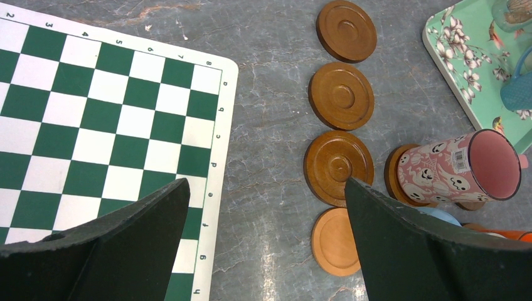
Drag the pink patterned cup horizontally toward the nearest side edge of the frame. Which of its sides is at the back, left or right? Format: JSON
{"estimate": "left"}
Turning the image 90 degrees clockwise, in which half would the pink patterned cup land, top or bottom? Format: JSON
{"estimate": "bottom"}
